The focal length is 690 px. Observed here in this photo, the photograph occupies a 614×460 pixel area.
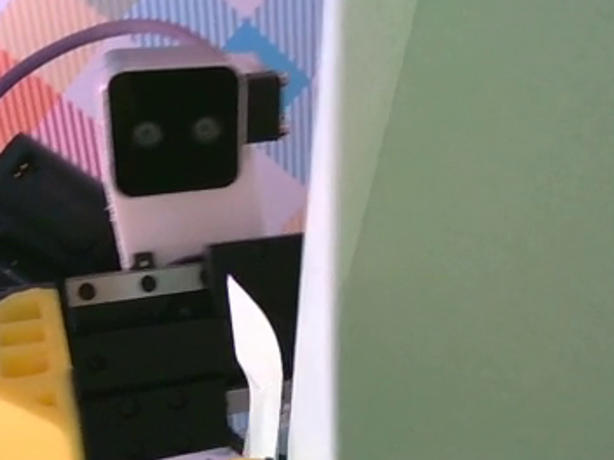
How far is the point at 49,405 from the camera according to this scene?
0.150 meters

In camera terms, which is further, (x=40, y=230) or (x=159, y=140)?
(x=40, y=230)

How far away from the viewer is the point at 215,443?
0.749 feet

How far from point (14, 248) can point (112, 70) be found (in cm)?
10.9

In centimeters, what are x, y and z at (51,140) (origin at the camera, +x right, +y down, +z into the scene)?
(-24.4, -8.6, 64.1)

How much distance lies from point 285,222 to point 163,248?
0.514 meters

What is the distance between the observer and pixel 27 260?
27.3 cm

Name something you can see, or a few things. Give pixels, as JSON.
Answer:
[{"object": "sheet", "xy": [592, 162]}]

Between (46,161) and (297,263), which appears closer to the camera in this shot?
(297,263)

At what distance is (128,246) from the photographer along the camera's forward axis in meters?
0.228

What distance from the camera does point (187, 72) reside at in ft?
0.663

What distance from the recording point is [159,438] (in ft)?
0.732

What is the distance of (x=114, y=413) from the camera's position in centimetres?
21.8

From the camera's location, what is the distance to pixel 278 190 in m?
0.727

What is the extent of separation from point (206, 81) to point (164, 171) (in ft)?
0.105

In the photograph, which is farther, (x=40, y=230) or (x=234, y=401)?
(x=40, y=230)

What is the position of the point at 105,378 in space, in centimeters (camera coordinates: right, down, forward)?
(-6.5, 4.8, 21.9)
